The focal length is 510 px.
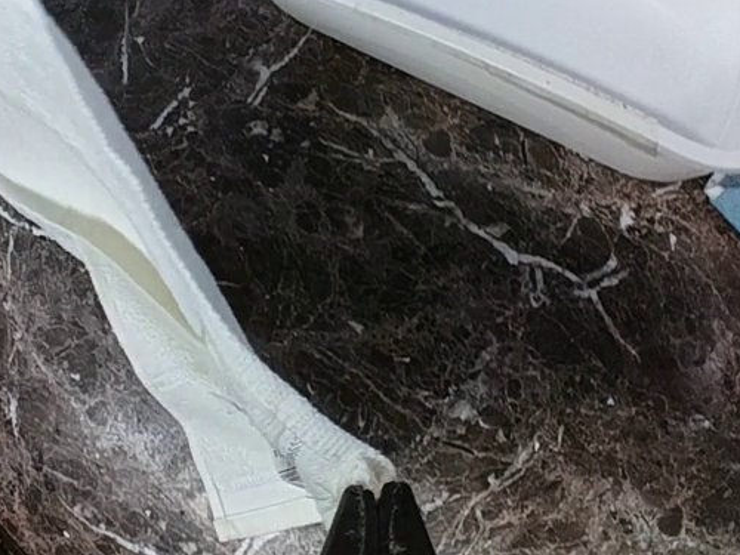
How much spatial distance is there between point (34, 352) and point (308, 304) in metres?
0.195

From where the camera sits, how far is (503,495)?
234 mm

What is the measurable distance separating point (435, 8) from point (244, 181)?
16.7 centimetres

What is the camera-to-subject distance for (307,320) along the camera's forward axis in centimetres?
26.8

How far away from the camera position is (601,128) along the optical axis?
20.2 cm

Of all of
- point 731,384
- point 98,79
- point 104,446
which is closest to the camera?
point 731,384

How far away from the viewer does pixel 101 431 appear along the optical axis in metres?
0.269

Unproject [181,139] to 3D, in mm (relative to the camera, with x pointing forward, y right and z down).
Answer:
(304, -122, -88)

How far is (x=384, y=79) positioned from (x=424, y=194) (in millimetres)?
81

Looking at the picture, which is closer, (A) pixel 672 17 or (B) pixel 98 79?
(A) pixel 672 17

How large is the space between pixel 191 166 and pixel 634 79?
0.282m

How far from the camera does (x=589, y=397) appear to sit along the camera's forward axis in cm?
23.9

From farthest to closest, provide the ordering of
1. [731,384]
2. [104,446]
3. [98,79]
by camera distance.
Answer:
1. [98,79]
2. [104,446]
3. [731,384]

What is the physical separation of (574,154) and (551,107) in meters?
0.067

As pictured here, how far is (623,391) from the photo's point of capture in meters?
0.236

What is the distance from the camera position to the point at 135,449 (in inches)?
10.37

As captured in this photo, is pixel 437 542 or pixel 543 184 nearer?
pixel 437 542

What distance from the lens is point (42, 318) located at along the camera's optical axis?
291 mm

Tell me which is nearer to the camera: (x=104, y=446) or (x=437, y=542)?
(x=437, y=542)

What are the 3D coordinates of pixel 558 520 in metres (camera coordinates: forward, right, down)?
(0.227, 0.095, 0.125)

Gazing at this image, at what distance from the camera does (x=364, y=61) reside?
298mm

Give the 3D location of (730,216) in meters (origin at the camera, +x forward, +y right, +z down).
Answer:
(0.238, 0.206, -0.032)

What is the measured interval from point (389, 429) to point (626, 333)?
133 millimetres
